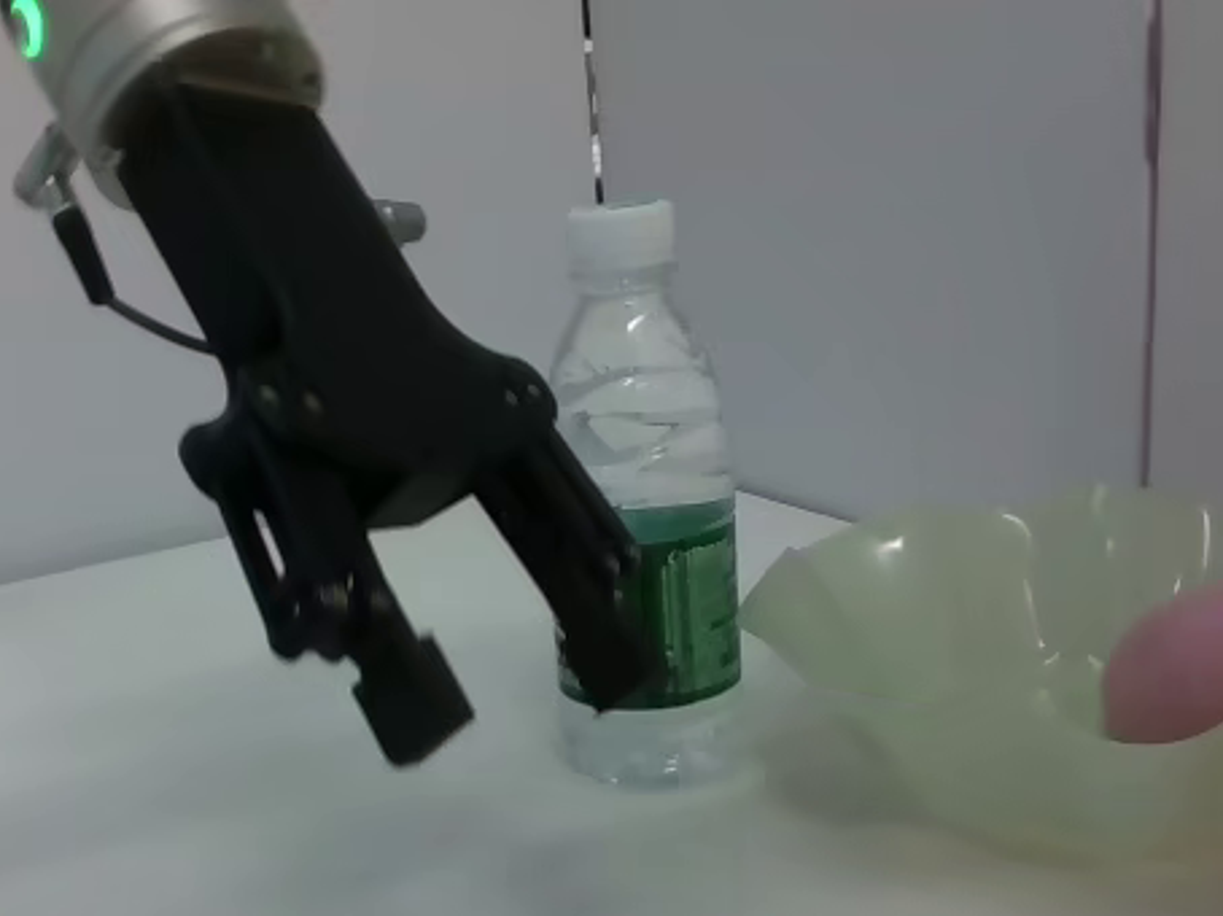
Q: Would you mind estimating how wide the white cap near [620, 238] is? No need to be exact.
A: 0.02 m
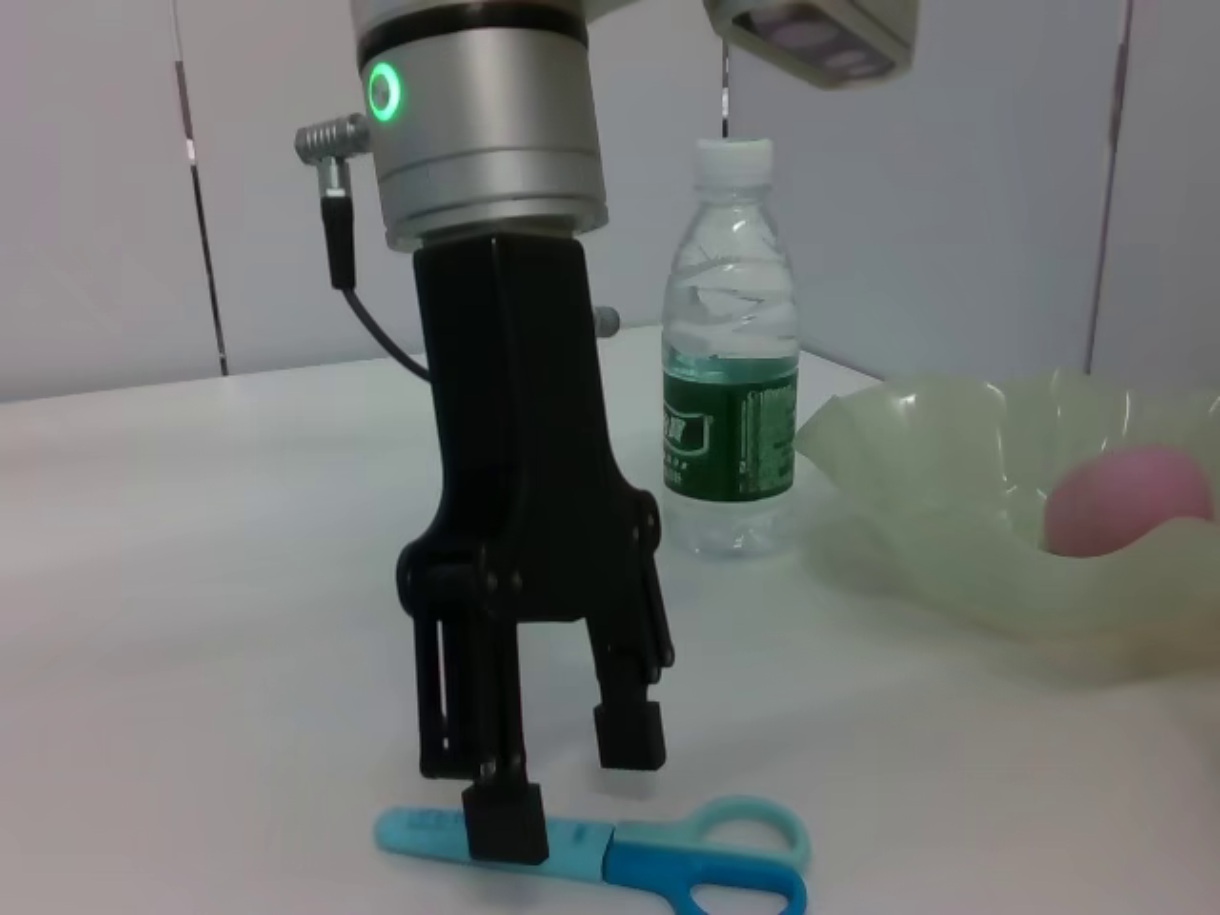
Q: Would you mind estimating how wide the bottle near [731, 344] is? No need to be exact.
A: 0.06 m
